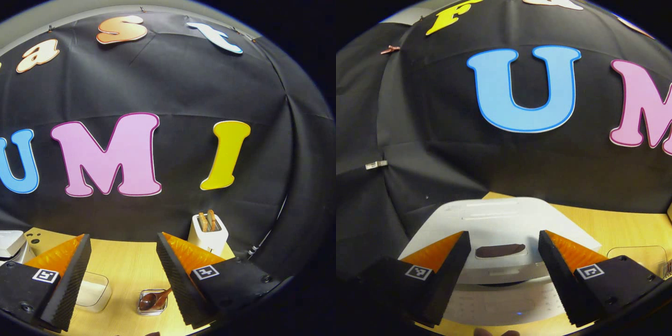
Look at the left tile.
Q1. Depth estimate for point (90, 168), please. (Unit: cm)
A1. About 44 cm.

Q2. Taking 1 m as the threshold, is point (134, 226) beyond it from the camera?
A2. No.

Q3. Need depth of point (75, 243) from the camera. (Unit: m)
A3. About 0.10 m.

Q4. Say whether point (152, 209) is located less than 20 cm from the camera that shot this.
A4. No.

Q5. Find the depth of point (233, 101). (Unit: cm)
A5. About 45 cm.

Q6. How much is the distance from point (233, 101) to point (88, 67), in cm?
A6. About 52 cm.

